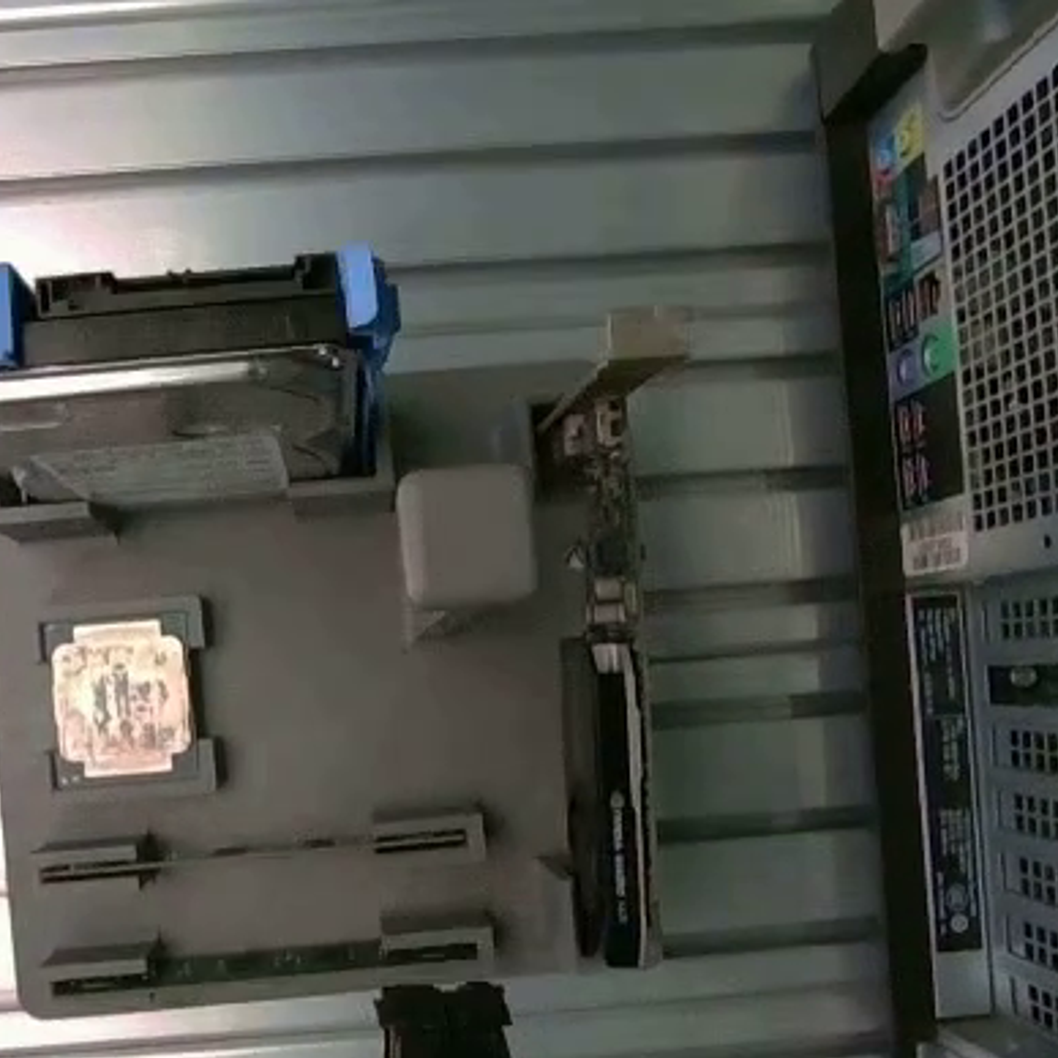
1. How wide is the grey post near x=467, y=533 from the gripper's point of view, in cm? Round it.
3 centimetres
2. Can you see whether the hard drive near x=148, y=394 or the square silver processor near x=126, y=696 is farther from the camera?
the square silver processor
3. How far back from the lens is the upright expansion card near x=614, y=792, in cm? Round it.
29 centimetres
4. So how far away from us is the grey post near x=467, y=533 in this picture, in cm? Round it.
23 centimetres
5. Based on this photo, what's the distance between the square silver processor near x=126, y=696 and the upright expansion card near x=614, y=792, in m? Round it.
0.16 metres
